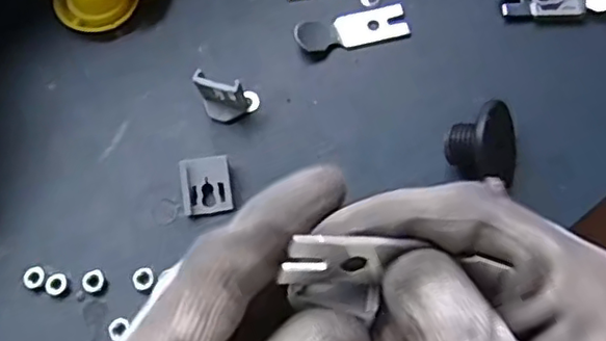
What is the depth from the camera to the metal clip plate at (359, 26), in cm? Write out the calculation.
Opposite edges: (296, 42), (406, 20)
True size across the line of sight ≈ 6.3 cm
Size in pixels = √((406 - 296)² + (42 - 20)²) = 112 px
Focal length ≈ 650 px
Distance = focal length · true size / size in pixels = 650 · 6.3 / 112 = 36.6 cm
